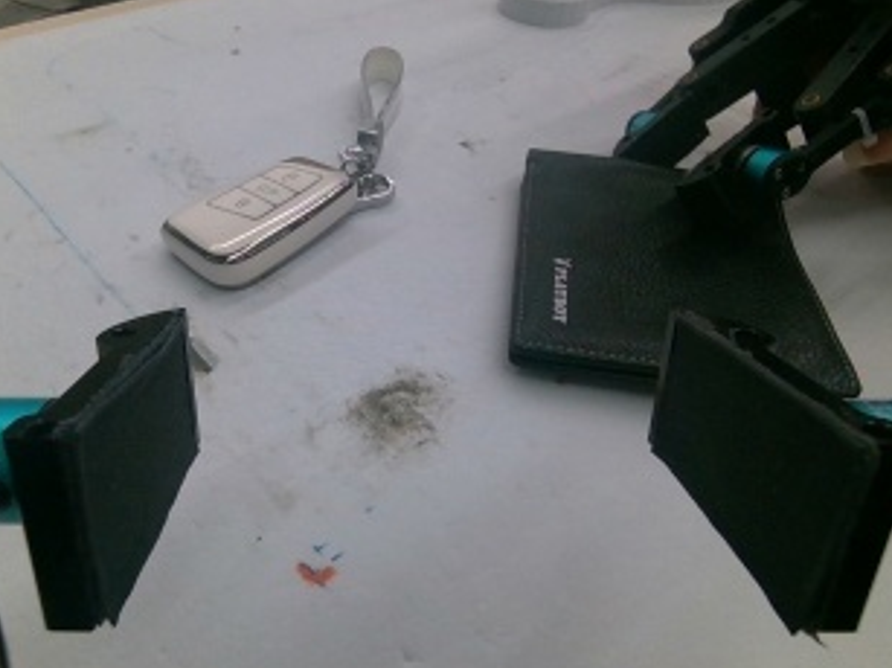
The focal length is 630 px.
Question: If you stretched a string from the wallet seen at (623, 259) straight to the fob seen at (233, 236), how long would it be?
A) 0.133 meters B) 0.282 meters C) 0.595 meters D) 0.063 meters
Answer: A

Question: I want to know how far the fob seen at (233, 236) is from the camera.
A) 0.457 meters B) 0.214 meters C) 0.976 meters
Answer: B

Question: Please tell me how long the fob seen at (233, 236) is.
A) 0.020 meters B) 0.037 meters C) 0.134 meters D) 0.071 meters
Answer: D

Question: Work out how far the wallet seen at (623, 259) is from the camera's viewpoint.
A) 0.099 meters B) 0.216 meters C) 1.042 meters D) 0.475 meters
Answer: B

